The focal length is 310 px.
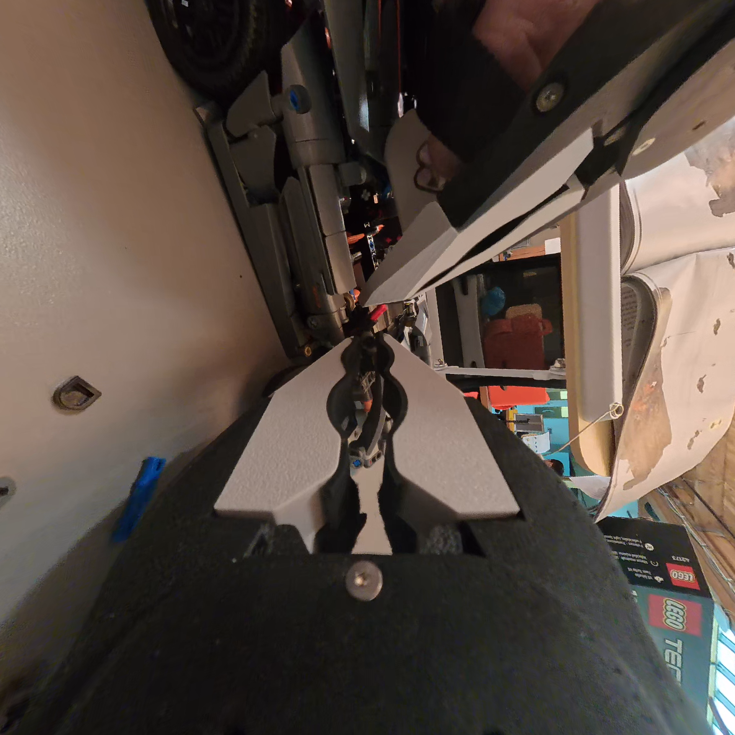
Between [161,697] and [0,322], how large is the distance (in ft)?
0.284

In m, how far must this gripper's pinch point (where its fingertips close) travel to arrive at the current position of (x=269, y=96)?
0.099

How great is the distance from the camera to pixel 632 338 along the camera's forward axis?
24.6 cm

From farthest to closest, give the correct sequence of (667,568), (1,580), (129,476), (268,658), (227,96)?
(667,568) > (227,96) > (129,476) > (1,580) > (268,658)

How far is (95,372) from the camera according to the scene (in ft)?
0.289

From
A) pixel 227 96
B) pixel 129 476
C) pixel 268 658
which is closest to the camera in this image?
pixel 268 658

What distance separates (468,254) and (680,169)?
0.250 metres

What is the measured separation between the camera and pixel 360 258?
171 millimetres

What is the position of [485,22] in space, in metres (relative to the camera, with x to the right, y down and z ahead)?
(0.032, -0.093, 0.083)

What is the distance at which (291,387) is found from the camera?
9.8 cm

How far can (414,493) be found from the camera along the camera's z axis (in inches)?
2.69

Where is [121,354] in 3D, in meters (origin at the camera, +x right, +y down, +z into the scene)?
(-0.075, -0.004, 0.094)

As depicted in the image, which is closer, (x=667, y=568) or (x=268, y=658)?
(x=268, y=658)

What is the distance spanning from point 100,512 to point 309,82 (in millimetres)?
154

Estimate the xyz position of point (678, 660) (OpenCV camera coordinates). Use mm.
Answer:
(316, 297, 313)

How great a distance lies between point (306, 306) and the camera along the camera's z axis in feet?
0.482

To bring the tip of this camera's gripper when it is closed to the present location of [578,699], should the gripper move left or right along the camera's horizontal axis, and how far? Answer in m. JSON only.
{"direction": "right", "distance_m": 0.026}

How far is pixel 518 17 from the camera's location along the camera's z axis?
0.263 ft

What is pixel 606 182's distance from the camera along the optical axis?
0.124 metres

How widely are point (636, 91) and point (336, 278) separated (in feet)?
0.330

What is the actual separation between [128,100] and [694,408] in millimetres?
472

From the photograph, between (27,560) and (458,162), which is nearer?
(27,560)

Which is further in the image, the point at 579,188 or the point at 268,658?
the point at 579,188

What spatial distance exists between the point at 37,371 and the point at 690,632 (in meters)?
0.529

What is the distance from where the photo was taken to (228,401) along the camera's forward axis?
0.127 m

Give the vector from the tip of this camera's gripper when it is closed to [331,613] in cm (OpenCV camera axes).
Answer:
(-0.6, 5.1, -10.7)

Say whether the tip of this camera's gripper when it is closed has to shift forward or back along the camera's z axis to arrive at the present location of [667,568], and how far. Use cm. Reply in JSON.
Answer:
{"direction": "forward", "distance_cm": 16.2}
